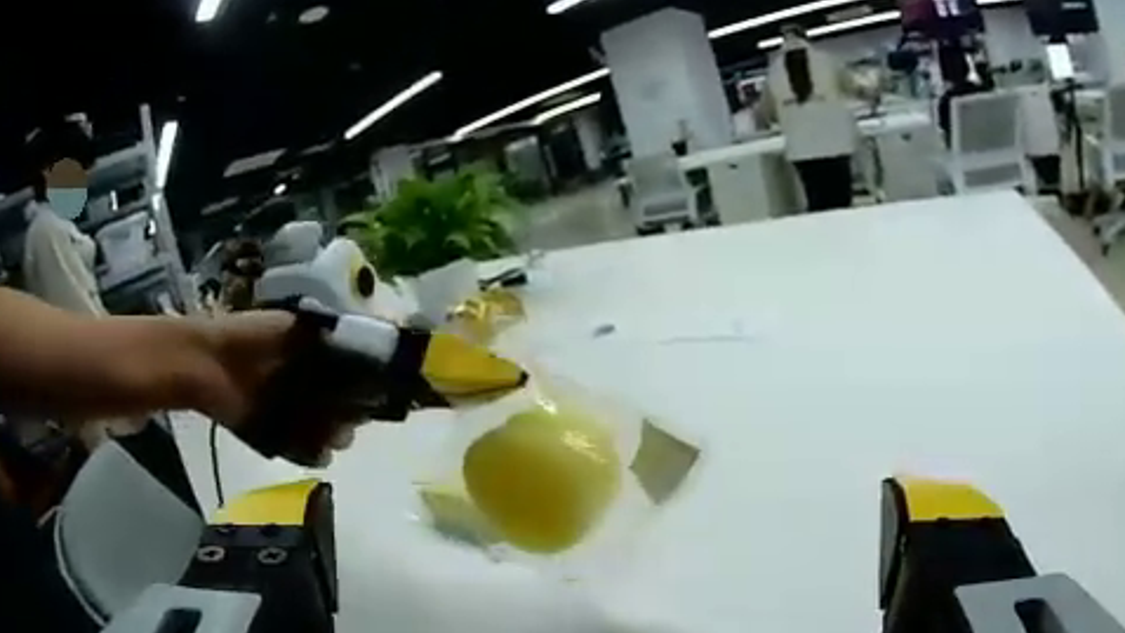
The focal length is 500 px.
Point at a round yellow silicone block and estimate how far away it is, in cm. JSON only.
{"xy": [544, 471], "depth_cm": 21.0}
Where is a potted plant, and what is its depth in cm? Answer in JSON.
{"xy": [436, 229], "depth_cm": 98.6}
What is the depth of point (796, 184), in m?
3.492
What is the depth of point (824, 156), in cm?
263.3
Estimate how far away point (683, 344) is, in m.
0.640
